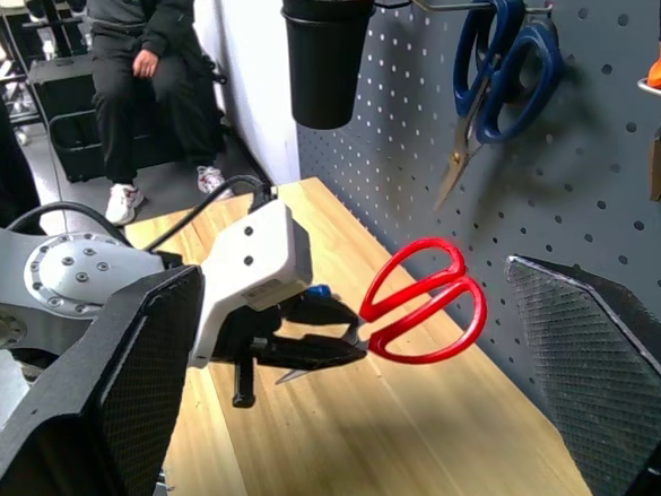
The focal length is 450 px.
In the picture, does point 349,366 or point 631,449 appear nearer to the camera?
point 631,449

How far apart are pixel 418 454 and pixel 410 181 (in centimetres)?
27.0

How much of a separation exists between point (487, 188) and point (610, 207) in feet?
0.36

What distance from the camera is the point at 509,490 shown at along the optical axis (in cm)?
31.6

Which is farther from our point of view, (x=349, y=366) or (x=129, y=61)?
(x=129, y=61)

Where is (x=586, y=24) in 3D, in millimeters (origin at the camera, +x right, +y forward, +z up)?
(143, 251, 125)

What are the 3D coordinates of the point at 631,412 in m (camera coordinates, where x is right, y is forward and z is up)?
(0.044, 0.067, -0.024)

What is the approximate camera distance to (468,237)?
0.42 m

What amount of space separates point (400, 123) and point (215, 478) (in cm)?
36.7

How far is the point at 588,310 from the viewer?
7.6 centimetres

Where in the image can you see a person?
[138,45]

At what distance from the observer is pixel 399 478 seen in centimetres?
32.7

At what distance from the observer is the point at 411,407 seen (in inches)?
14.73

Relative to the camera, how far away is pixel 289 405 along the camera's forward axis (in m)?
0.38

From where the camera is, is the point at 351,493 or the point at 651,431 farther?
the point at 351,493

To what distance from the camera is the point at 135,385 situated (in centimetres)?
6.7

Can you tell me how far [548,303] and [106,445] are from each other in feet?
0.26

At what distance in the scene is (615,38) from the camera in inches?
9.42
